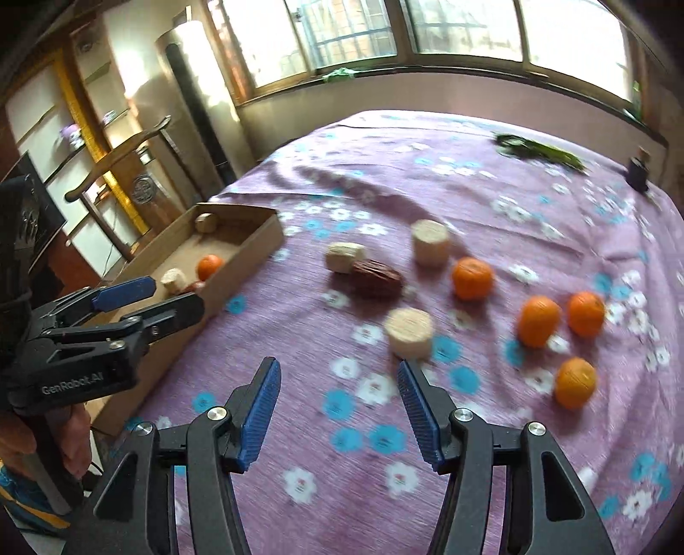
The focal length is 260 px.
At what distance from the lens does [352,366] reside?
181 mm

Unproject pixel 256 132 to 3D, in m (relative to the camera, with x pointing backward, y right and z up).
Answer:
(-1.712, -0.646, 1.285)

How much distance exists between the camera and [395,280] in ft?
0.651

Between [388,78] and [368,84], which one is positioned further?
[368,84]

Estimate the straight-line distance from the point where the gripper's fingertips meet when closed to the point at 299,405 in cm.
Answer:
6.3

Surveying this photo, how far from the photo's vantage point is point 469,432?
0.064 metres

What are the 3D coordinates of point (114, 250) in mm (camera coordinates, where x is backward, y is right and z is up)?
(-1495, -1766, 352)

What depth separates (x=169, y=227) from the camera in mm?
346

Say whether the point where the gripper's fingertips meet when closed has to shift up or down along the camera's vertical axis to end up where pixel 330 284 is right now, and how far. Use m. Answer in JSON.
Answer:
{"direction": "up", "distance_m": 0.046}

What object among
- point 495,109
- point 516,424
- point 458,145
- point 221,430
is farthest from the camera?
point 495,109

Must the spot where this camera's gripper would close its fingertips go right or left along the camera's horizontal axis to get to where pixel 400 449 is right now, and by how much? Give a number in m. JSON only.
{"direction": "right", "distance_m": 0.037}

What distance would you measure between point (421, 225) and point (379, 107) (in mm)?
1328

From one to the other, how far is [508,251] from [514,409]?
14.9 cm

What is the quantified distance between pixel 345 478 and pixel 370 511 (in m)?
0.027

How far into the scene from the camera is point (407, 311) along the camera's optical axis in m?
0.175

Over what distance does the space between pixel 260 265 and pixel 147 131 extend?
84.1cm

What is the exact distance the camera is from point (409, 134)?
450 mm

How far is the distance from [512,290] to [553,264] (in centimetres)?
6.6

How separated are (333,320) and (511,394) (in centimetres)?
14.5

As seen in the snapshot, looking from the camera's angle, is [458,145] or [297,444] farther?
[458,145]

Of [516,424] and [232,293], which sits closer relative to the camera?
[516,424]

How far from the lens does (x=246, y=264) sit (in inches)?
10.18

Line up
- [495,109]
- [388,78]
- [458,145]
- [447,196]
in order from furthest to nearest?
[388,78], [495,109], [458,145], [447,196]

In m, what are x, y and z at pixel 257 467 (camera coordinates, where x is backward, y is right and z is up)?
(-0.144, -0.054, -0.117)

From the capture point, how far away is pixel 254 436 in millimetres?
74

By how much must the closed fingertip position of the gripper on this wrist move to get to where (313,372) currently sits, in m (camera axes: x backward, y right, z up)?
(-0.056, -0.019, -0.020)

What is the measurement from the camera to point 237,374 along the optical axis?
0.197m
